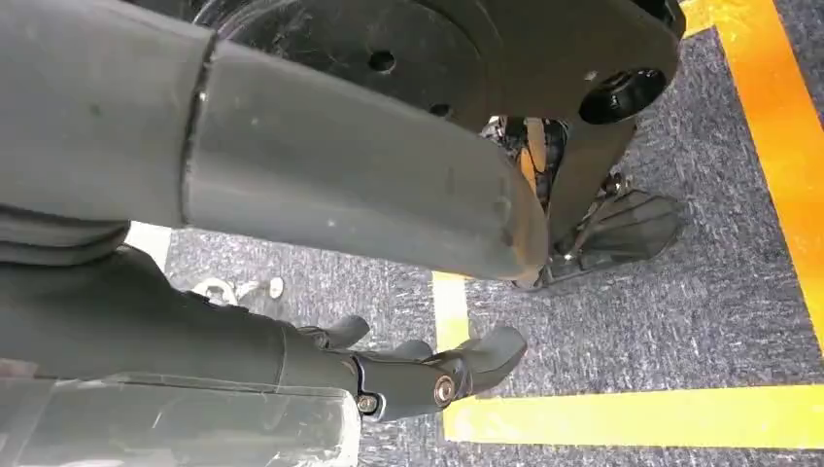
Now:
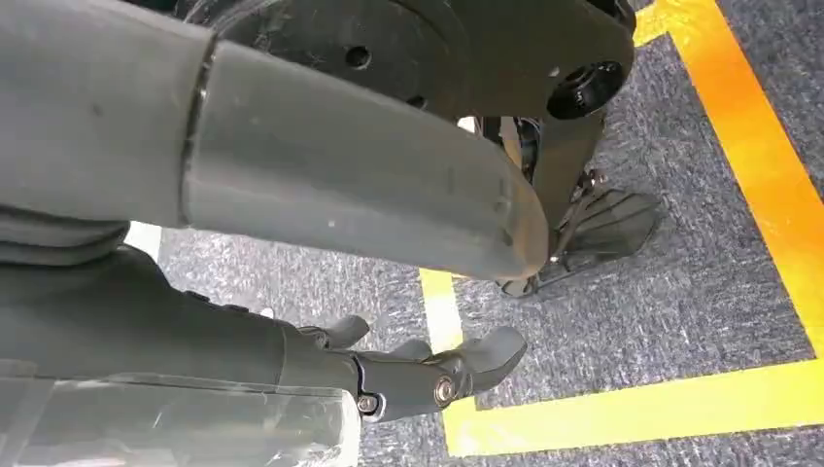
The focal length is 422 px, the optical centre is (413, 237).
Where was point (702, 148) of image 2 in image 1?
[736, 154]
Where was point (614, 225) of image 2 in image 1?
[634, 226]
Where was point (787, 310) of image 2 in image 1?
[806, 331]
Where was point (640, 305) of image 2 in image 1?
[652, 310]
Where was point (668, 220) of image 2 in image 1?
[690, 226]
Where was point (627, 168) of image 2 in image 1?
[653, 169]
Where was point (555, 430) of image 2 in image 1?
[552, 426]
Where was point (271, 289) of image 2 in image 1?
[282, 259]
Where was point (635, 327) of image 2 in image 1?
[644, 332]
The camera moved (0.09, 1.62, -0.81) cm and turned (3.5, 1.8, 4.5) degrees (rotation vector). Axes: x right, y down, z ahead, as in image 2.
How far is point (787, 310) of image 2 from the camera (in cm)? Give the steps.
In image 1: (806, 331)
Lens distortion: small
With the camera's turn undone = (806, 331) rotated by (-3.5, -1.8, -4.5) degrees = (794, 325)
Shift in y = 325 - 310 = 15 px
Pixels from centre = 325 - 237 = 88 px
Depth = (focal length * move down - pixels from centre * move ahead) / shift = (422 * 1.62 - 88 * (-0.81)) / 15 = (683.64 - (-71.28)) / 15 = 754.92 / 15 = 50.3 cm
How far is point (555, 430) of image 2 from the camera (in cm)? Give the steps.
In image 1: (552, 426)
Lens distortion: small
With the camera's turn undone = (552, 426) rotated by (-3.5, -1.8, -4.5) degrees = (557, 444)
Shift in y = 444 - 430 = 14 px
Pixels from centre = 444 - 237 = 207 px
Depth = (focal length * move down - pixels from centre * move ahead) / shift = (422 * 1.62 - 207 * (-0.81)) / 14 = (683.64 - (-167.67)) / 14 = 851.31 / 14 = 60.8 cm
